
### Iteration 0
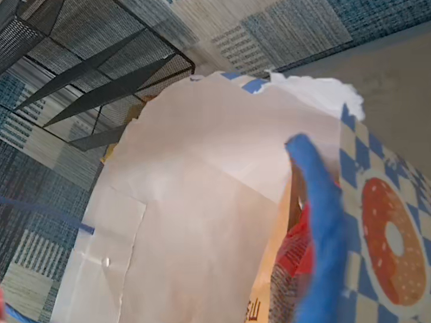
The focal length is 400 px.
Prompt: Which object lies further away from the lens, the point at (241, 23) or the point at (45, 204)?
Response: point at (45, 204)

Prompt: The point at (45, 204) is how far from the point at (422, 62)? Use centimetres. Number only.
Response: 77.9

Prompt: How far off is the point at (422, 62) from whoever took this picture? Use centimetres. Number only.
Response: 50.9


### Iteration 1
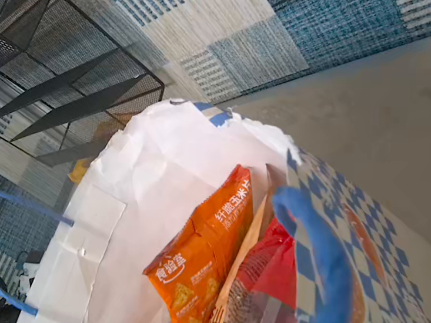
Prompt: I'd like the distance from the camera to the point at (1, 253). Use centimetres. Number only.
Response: 84.6

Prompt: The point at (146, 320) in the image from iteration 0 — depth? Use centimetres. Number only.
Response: 31.1

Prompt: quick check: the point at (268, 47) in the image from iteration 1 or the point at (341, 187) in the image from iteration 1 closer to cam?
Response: point at (341, 187) in the image from iteration 1

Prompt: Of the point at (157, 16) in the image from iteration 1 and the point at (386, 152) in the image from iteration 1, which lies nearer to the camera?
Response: point at (386, 152) in the image from iteration 1

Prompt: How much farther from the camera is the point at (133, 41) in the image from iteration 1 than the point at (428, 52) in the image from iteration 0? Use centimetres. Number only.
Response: 18.8

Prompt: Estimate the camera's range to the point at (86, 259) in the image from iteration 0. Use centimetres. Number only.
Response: 31.4

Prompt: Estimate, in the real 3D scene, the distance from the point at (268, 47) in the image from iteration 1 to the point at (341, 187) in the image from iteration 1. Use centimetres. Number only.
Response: 42.1

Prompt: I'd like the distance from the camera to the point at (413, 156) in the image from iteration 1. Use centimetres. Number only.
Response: 48.3

